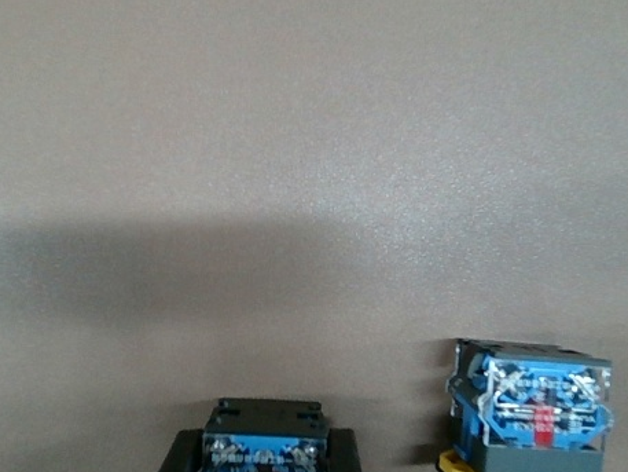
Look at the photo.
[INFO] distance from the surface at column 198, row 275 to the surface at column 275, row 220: 3cm
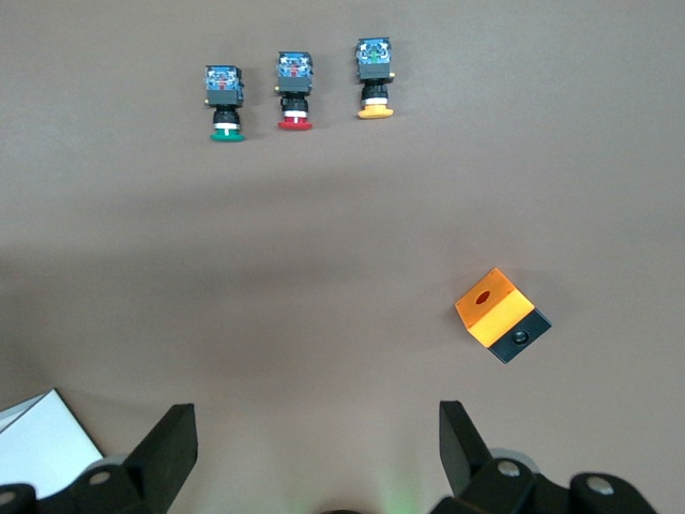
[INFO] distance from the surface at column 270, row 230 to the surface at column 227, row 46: 21cm
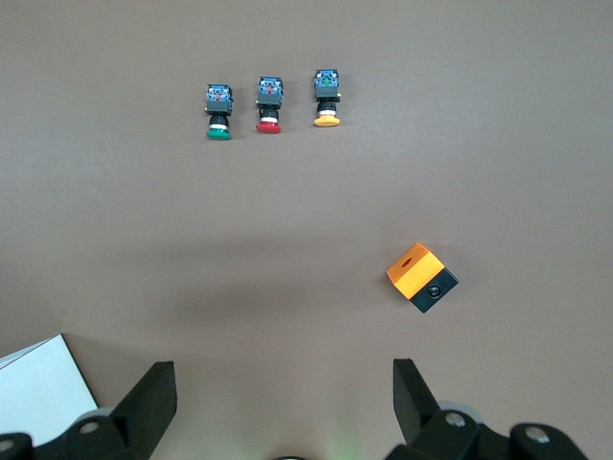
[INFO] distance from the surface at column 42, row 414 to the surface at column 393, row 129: 70cm
